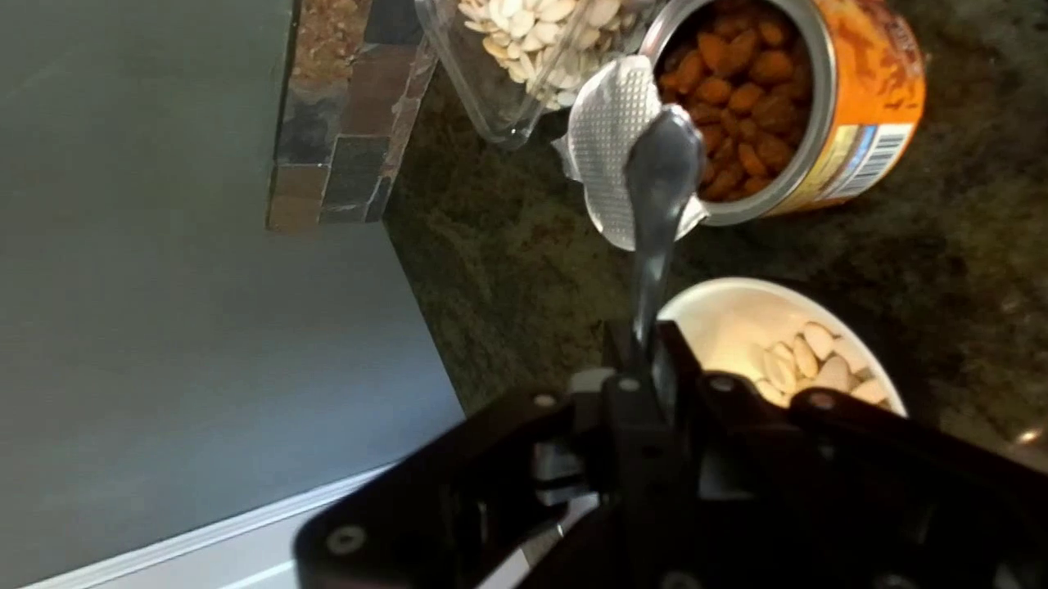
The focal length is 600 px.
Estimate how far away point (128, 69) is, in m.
0.406
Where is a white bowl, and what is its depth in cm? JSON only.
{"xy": [725, 322], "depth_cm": 24.7}
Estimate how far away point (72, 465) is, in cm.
87.4
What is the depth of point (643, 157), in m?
0.153
